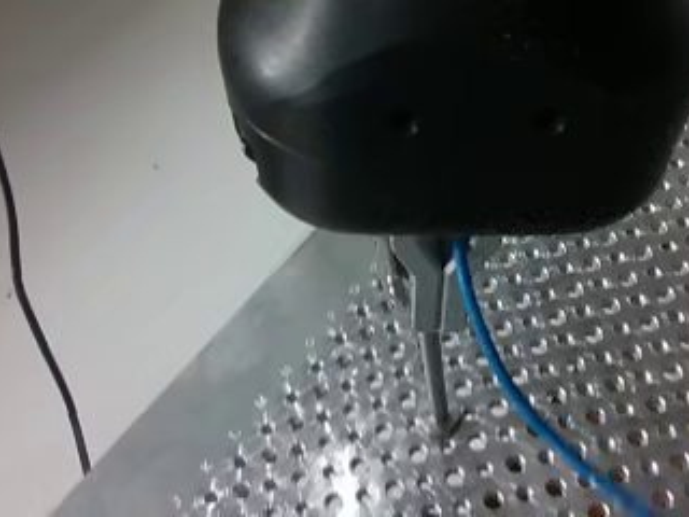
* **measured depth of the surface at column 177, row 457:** 32.4 centimetres
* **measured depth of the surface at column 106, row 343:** 76.7 centimetres
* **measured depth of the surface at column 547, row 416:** 30.1 centimetres
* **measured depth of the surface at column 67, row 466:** 53.1 centimetres
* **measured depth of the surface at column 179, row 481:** 31.6 centimetres
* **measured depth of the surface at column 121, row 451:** 33.1 centimetres
